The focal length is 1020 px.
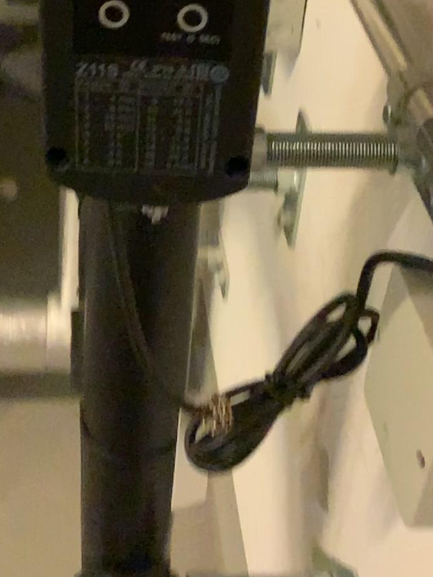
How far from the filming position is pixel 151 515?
657mm

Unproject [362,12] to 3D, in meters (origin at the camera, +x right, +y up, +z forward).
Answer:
(0.09, 0.17, 0.62)

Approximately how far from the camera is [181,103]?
0.33 m

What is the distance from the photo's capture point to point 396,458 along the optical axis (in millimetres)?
441

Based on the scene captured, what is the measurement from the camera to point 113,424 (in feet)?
2.12

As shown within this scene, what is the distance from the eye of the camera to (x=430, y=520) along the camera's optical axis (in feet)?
1.40

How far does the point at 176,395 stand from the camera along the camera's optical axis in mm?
570

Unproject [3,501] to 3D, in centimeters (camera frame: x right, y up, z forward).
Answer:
(-27, -26, 131)

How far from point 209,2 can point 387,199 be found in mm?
316

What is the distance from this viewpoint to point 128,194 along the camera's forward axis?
383mm

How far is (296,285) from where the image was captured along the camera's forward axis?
0.83 metres

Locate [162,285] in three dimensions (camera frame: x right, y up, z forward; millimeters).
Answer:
(-30, 2, 556)

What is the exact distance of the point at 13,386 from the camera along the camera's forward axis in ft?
4.79
